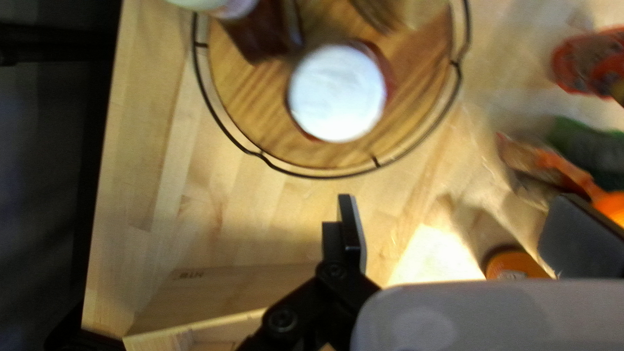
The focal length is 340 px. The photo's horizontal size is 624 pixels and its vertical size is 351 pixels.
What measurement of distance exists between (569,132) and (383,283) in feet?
0.866

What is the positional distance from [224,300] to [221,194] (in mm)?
122

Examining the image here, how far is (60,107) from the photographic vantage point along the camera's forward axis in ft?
1.710

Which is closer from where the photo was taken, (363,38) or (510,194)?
(363,38)

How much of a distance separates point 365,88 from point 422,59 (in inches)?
6.44

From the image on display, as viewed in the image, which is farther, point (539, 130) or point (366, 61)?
point (539, 130)

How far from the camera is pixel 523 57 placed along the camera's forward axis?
33.4cm

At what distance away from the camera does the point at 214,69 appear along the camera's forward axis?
33.3cm

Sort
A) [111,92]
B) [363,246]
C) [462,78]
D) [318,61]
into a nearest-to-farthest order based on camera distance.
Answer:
[363,246]
[318,61]
[462,78]
[111,92]

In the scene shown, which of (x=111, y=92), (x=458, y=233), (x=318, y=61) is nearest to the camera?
(x=318, y=61)

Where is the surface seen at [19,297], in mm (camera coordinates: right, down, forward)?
(-482, 192, 564)

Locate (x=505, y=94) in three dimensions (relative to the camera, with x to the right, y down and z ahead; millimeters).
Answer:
(200, -89, 348)

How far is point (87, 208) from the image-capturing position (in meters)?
0.665

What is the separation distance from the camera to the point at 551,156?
0.272 metres

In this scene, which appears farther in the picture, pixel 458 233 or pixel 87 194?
pixel 87 194

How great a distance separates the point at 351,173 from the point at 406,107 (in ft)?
0.316

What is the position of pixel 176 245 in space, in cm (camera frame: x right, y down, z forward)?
(-17.3, 8.2, 44.3)

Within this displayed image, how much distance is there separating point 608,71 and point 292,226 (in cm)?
33.2

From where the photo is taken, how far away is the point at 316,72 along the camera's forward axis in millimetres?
182

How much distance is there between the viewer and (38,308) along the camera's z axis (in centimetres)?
62.0

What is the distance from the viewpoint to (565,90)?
33.0cm

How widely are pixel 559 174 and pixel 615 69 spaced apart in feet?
0.300

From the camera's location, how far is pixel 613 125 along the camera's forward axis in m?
0.352
